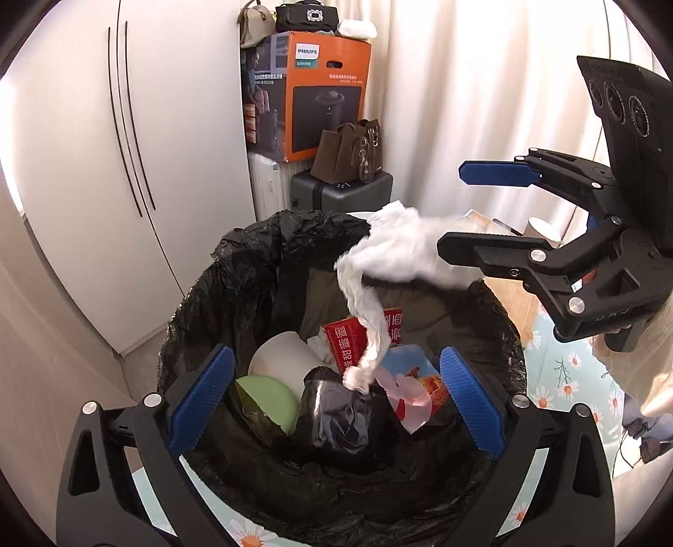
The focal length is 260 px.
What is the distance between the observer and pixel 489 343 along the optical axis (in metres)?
0.172

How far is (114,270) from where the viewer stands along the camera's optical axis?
0.790 metres

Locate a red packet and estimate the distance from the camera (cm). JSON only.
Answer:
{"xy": [349, 341], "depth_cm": 24.6}

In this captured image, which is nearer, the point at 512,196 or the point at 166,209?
the point at 512,196

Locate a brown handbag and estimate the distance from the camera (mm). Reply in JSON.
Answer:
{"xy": [349, 152], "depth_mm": 863}

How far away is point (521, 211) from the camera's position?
778 millimetres

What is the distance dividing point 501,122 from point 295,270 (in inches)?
35.86

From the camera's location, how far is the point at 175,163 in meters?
0.807

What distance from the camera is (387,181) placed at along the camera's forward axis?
1.060 meters

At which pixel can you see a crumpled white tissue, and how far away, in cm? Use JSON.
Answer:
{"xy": [391, 257], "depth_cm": 15.8}

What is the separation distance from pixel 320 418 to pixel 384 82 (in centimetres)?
119.7

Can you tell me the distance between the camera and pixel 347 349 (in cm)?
24.7

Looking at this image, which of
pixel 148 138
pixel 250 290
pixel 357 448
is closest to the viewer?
pixel 357 448

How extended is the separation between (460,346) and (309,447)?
0.505 feet

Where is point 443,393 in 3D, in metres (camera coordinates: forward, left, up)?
(0.215, -0.103, -0.114)

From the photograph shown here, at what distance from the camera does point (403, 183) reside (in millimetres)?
1090

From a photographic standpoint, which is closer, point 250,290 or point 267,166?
point 250,290

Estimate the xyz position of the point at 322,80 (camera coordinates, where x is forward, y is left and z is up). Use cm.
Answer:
(77.6, 5.0, 72.2)

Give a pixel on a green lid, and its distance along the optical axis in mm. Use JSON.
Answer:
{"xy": [265, 400], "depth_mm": 188}

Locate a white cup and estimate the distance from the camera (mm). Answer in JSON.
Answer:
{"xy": [282, 358], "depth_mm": 247}

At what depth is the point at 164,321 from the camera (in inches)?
44.02

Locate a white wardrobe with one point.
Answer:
(105, 168)

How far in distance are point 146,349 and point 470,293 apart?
1.436m
